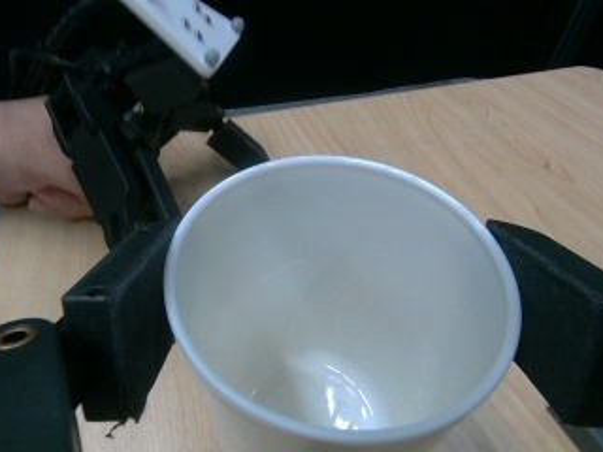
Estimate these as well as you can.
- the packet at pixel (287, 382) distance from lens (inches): No packet visible.
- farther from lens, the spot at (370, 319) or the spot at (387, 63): spot at (387, 63)
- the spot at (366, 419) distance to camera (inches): 5.2
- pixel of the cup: (334, 283)
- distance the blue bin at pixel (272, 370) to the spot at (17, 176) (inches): Blue bin not visible.
